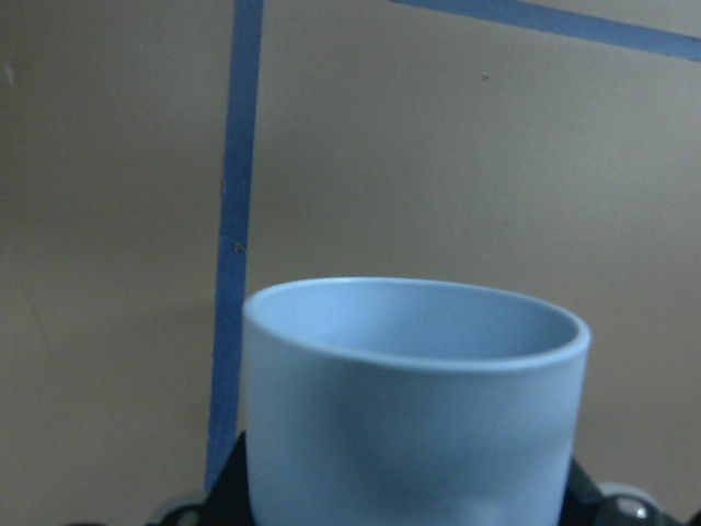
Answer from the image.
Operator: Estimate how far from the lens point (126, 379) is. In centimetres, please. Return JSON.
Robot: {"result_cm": 17.7}
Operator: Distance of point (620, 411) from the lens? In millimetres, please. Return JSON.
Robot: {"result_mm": 223}
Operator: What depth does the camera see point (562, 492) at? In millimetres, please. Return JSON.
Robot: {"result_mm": 113}
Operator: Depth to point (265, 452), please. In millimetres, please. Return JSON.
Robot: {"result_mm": 104}
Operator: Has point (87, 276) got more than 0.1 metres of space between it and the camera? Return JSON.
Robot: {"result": true}
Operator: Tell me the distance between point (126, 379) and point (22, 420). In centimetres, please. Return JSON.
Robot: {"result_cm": 3.5}
